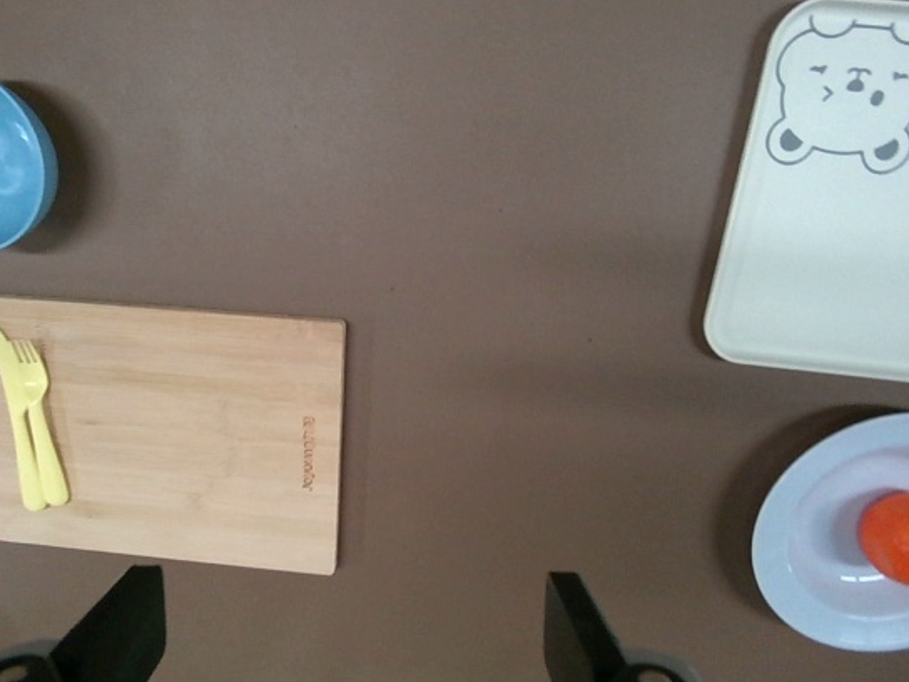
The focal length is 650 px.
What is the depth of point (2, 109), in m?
0.491
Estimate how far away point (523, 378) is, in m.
0.543
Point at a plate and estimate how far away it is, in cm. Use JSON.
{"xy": [819, 582], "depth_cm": 56.3}
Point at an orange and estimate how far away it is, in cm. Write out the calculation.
Location: (894, 522)
Edges: (891, 493), (891, 577)
Size in the image = 577 - 493 = 84 px
True size ≈ 6.7 cm
Depth = focal length · true size / size in the image = 650 · 6.7 / 84 = 51.8 cm
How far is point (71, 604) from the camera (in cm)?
64.0
